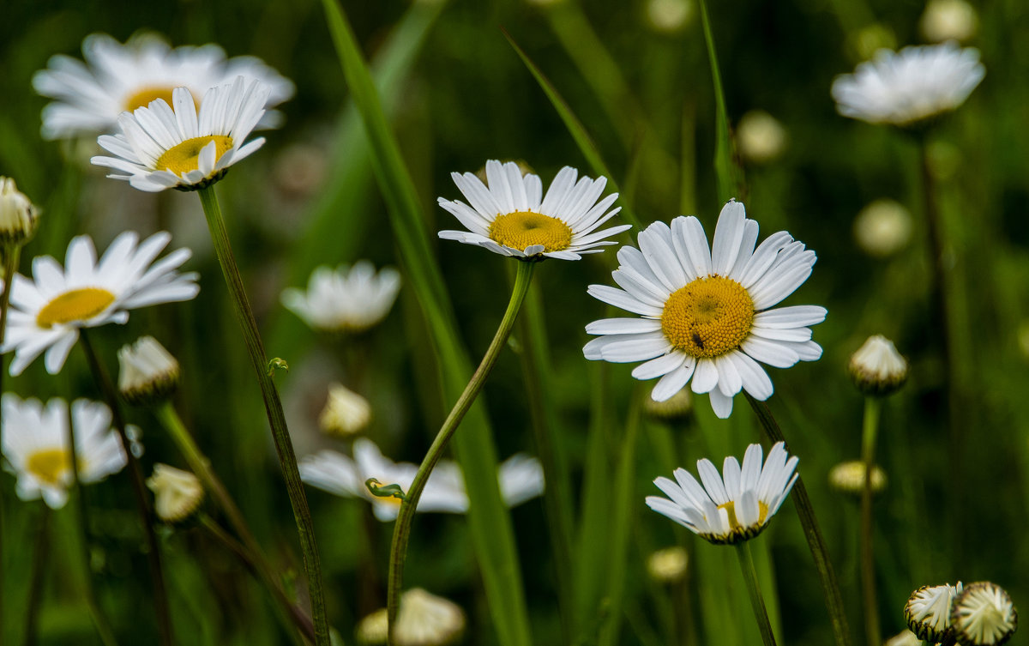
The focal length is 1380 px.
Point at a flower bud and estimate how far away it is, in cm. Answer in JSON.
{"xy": [146, 372], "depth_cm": 25.2}
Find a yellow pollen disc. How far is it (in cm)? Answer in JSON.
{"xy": [708, 316], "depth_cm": 21.9}
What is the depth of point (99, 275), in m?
0.27
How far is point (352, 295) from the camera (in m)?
0.34
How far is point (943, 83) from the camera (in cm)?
32.8
